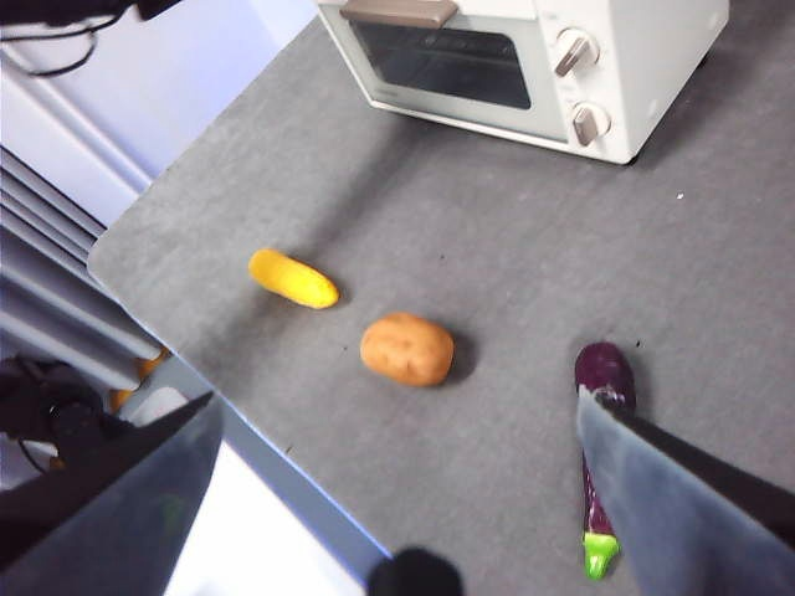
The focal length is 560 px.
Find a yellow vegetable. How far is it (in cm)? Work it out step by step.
Pixel: (280, 273)
Edges: (285, 297), (301, 264)
Size in pixels = sqrt((301 - 285)^2 + (297 - 264)^2) = 37 px
Real size ≈ 4.1 cm
Depth = focal length * real size / size in pixels = 560 * 4.1 / 37 = 62.1 cm
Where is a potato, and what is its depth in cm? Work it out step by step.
Pixel: (406, 348)
Edges: (365, 331), (449, 367)
Size in pixels = sqrt((449 - 365)^2 + (367 - 331)^2) = 91 px
Real size ≈ 8.5 cm
Depth = focal length * real size / size in pixels = 560 * 8.5 / 91 = 52.3 cm
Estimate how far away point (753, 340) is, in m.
0.428
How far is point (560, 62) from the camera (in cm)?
44.9
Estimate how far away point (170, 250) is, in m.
0.774
